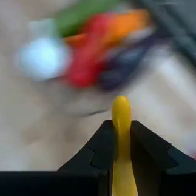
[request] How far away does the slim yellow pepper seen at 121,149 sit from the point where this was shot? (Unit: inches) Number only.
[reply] 3.9
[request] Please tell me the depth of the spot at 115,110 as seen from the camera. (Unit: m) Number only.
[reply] 0.101
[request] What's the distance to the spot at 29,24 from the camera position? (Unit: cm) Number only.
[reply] 30.7
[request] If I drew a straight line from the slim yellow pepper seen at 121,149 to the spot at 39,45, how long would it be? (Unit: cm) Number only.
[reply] 19.0
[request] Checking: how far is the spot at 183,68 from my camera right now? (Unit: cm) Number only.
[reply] 34.6
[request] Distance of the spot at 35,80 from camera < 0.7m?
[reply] Yes
